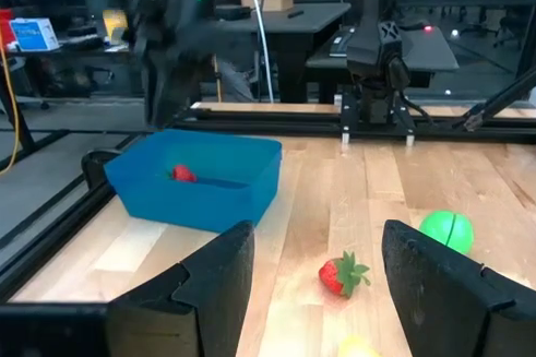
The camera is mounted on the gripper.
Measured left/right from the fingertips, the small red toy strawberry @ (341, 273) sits 34 mm to the right.
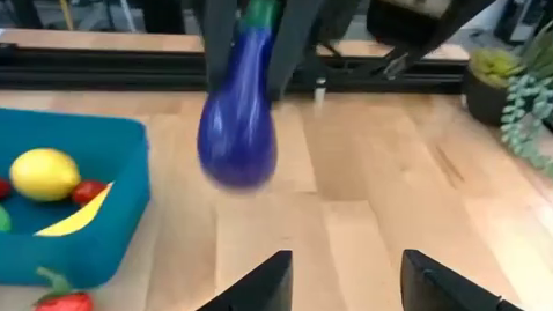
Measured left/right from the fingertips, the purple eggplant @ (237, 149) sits 36 mm to the left.
